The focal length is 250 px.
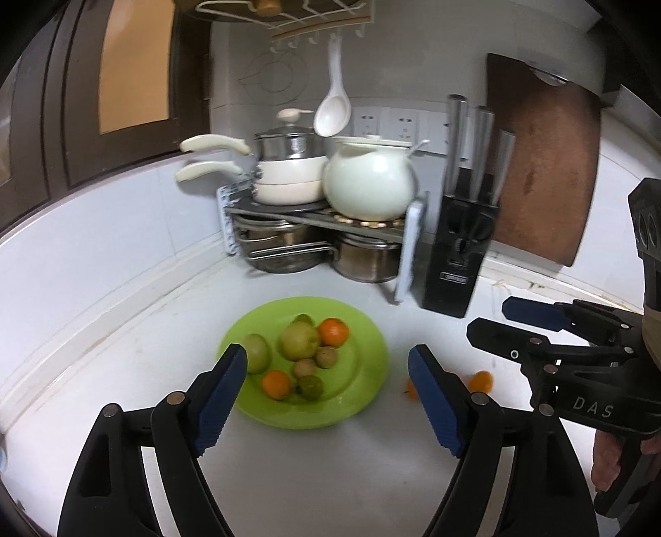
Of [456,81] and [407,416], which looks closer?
[407,416]

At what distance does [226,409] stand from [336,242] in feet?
1.342

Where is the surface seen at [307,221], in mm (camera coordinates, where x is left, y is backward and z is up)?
(32, -412, 97)

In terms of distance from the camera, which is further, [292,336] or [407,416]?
[292,336]

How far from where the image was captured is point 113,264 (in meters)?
0.331

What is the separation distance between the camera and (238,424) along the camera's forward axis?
23.8 centimetres

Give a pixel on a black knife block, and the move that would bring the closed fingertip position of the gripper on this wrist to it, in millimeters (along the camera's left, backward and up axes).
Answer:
(461, 252), offset (-200, -210, 76)

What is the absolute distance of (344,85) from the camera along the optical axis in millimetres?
443

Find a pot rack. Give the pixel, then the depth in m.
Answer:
(313,215), 0.422 m

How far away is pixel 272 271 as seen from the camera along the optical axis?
504mm

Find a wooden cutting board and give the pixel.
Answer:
(546,165)

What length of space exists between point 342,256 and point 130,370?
1.371 feet

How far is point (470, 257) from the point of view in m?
0.342

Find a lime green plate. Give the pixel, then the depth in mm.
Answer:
[355, 396], 258 mm

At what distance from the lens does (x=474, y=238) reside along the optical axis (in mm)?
309

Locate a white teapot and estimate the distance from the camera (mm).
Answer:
[369,181], 334 mm

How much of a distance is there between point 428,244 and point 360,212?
245mm

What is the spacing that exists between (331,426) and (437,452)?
12.0cm

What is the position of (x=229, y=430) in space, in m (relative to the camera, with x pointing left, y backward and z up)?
(0.109, -0.230, -0.166)

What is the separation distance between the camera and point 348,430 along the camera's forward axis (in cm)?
23.7

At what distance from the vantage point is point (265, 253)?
0.437 metres

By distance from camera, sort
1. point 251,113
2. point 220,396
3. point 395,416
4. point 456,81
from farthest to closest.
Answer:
point 251,113 > point 456,81 > point 395,416 > point 220,396

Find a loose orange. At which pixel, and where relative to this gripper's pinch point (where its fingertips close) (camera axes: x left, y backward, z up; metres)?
(481,380), offset (-0.187, -0.118, -0.087)
